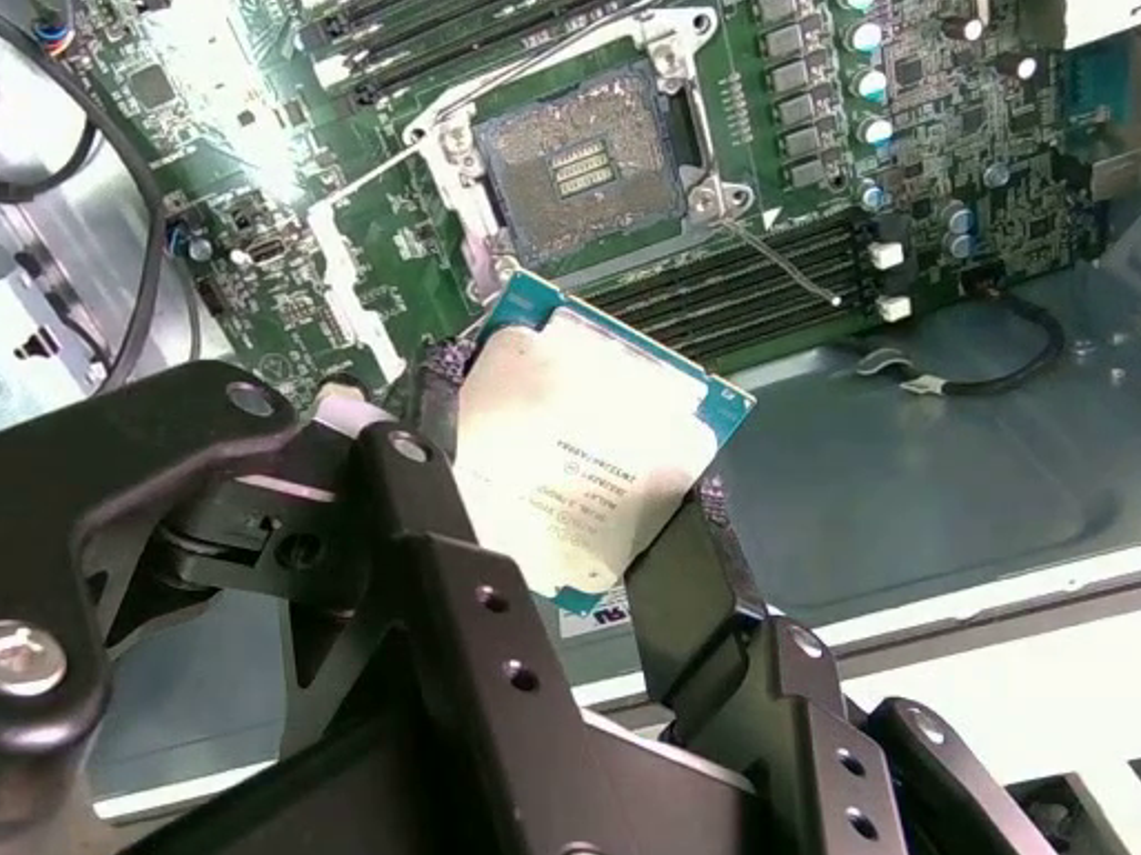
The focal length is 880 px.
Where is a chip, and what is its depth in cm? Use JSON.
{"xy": [584, 158], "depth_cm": 28.8}
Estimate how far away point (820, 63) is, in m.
0.27
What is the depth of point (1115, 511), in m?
0.21
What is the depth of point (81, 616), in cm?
6.9
